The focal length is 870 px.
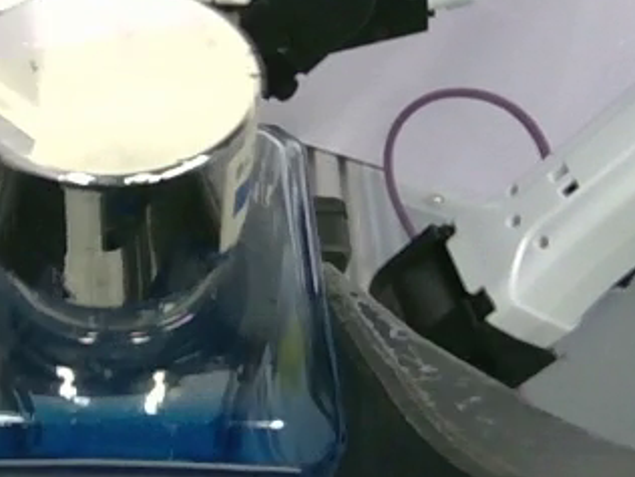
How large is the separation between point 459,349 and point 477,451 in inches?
14.40

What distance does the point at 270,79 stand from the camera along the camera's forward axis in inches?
11.19

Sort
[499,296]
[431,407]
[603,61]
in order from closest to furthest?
[431,407]
[499,296]
[603,61]

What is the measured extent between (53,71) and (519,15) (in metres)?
0.634

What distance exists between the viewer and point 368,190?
2.471 feet

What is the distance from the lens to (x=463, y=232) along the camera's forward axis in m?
0.454

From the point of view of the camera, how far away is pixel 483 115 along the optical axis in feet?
2.446

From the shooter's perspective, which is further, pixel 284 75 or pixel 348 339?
pixel 284 75

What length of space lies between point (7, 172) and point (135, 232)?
0.015m

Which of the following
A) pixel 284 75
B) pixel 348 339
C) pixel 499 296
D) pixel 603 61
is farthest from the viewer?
pixel 603 61

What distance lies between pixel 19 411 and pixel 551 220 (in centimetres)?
34.7

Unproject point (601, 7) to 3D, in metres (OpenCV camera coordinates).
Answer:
(0.208, -0.174, 0.682)

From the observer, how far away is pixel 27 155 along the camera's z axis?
0.281 feet

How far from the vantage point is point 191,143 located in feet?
0.295

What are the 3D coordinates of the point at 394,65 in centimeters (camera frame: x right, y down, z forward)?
(5.9, -13.9, 71.0)

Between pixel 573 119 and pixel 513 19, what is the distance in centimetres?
11.4

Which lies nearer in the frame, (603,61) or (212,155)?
(212,155)

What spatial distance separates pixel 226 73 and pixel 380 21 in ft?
0.636

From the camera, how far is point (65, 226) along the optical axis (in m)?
0.090

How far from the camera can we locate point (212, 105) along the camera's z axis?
94mm

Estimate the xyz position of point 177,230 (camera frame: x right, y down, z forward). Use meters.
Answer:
(-0.016, -0.001, 0.095)

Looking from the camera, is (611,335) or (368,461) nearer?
(368,461)

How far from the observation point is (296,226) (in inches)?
5.15
